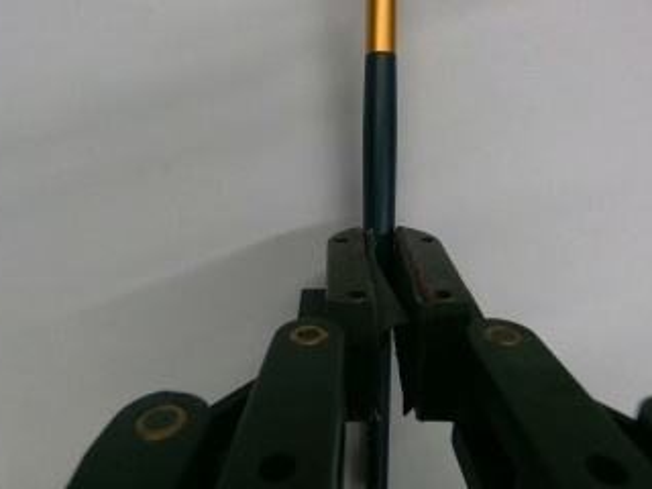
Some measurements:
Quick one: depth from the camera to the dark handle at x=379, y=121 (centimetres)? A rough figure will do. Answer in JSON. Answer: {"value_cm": 9}
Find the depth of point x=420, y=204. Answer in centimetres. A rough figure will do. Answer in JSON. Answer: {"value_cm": 12}
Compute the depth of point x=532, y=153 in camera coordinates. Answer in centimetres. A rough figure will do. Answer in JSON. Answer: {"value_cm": 12}
